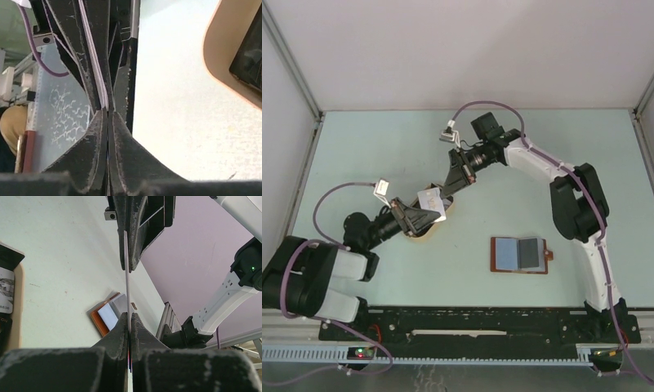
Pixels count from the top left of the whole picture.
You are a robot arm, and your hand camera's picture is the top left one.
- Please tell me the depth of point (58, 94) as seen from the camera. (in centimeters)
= 71
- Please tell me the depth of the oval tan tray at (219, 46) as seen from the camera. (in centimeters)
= 28
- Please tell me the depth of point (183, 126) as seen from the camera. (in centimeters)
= 35
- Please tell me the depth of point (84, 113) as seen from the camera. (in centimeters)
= 57
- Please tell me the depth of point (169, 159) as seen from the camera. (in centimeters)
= 36
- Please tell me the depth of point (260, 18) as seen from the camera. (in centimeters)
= 26
